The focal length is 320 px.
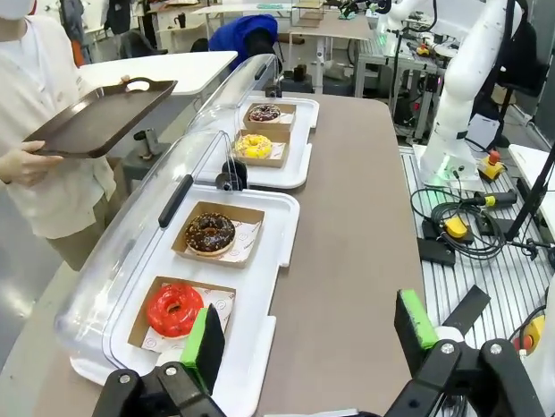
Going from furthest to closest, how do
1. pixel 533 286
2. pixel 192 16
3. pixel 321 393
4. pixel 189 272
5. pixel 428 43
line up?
pixel 192 16
pixel 428 43
pixel 533 286
pixel 189 272
pixel 321 393

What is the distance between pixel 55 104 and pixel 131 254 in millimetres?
561

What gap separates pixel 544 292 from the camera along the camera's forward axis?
635 mm

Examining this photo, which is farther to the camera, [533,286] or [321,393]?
[533,286]

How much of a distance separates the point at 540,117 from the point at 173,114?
3.971 meters

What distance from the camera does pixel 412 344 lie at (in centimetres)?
11.6

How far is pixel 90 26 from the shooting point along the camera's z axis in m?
3.407

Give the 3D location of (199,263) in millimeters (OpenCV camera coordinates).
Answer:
(-139, 98, 563)

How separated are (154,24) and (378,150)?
12.626 feet

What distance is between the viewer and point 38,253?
5.410ft

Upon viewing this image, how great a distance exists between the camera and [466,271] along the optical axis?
0.711 m

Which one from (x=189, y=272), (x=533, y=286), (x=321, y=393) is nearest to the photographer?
(x=321, y=393)

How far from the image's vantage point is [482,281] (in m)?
0.686

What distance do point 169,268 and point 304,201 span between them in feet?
1.012

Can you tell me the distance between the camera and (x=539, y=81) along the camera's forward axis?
80.38 inches

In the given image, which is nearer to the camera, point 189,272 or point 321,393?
point 321,393

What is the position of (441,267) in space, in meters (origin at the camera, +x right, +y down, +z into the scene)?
(0.408, 0.145, 0.725)

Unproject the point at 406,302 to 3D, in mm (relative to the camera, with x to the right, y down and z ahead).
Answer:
(57, 41, 133)

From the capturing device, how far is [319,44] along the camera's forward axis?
205.8 cm

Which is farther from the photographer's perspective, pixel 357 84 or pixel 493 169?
pixel 357 84

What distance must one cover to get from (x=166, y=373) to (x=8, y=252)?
234.2cm

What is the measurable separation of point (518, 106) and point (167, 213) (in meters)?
4.552

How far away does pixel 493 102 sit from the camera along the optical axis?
78.10 inches
